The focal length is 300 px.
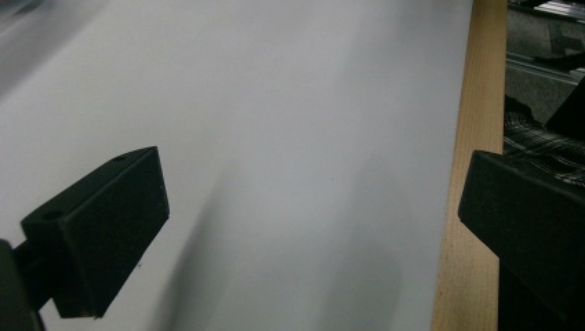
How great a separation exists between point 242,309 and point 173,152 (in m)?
0.07

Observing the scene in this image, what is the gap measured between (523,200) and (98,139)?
0.520 feet

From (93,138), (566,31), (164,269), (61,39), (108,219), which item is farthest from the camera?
(566,31)

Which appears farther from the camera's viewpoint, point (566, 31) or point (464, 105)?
point (566, 31)

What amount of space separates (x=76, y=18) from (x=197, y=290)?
173mm

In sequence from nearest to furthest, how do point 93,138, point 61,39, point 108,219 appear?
point 108,219 → point 93,138 → point 61,39

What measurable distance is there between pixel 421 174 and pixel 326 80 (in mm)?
69

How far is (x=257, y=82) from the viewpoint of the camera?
15.7 cm

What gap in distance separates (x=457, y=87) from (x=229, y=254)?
0.478 feet

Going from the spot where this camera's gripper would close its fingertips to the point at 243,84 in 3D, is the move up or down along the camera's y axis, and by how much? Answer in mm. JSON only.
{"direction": "up", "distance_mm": 44}

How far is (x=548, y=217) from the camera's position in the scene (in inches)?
2.64

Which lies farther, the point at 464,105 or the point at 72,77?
the point at 464,105

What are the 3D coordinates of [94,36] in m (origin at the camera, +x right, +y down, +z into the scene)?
(-0.111, -0.073, 0.167)

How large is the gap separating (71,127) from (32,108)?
0.94 inches

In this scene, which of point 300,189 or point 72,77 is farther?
point 72,77

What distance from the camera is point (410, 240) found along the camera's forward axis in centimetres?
12.0

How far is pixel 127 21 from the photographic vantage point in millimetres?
174

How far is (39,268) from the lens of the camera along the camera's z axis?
0.176 ft

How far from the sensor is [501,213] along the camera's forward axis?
0.08m

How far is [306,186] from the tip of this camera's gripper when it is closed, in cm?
1.9

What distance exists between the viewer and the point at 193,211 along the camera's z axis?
121 millimetres

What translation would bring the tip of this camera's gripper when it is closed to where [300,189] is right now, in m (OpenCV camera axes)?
(-0.007, 0.008, 0.017)

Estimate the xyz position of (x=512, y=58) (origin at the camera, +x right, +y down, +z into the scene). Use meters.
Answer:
(0.901, -0.439, 1.216)

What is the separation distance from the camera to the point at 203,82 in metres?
0.15

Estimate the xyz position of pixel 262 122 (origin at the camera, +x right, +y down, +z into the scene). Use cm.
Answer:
(-1.4, -2.1, 14.4)

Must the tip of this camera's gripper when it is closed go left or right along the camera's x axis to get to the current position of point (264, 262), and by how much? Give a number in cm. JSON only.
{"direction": "left", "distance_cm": 2.1}

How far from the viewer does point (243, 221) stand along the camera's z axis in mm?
120
